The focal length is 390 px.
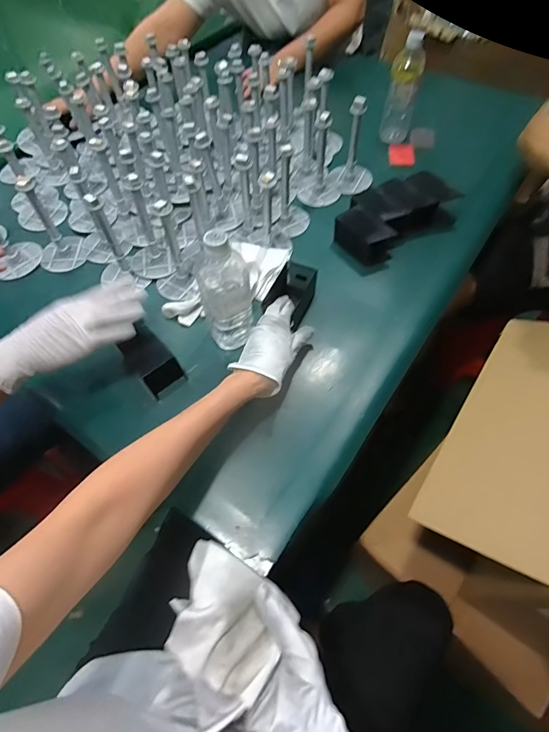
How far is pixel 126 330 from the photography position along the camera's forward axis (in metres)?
0.53

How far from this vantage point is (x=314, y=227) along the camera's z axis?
0.78 metres

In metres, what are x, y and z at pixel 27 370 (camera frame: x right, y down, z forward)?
(-0.312, 0.005, 0.487)

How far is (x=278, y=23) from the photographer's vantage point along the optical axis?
1154 mm

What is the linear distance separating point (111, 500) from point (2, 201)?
0.79m

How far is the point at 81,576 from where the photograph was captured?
31.3cm

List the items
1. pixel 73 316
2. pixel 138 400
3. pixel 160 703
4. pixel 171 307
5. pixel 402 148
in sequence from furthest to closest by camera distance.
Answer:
1. pixel 402 148
2. pixel 171 307
3. pixel 138 400
4. pixel 73 316
5. pixel 160 703

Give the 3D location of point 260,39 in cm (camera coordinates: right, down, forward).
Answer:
(-4.4, -99.6, 117.6)

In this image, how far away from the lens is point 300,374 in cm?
59.7

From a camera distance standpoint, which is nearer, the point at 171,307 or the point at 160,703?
the point at 160,703

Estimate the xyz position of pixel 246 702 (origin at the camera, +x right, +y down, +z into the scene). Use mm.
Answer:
(-25, 299, 344)

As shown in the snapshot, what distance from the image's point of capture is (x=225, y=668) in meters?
0.35

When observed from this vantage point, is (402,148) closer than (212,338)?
No

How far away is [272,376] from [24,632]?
1.113ft

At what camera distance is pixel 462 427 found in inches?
26.30

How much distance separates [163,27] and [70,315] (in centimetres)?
97.4

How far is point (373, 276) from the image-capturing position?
69.8cm

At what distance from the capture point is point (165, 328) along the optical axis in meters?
0.66

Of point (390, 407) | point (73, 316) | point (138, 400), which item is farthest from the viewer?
point (390, 407)

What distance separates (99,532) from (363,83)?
61.15 inches

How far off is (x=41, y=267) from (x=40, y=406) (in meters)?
0.26

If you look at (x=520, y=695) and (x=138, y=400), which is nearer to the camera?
(x=138, y=400)

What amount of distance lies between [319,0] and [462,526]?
1.40m
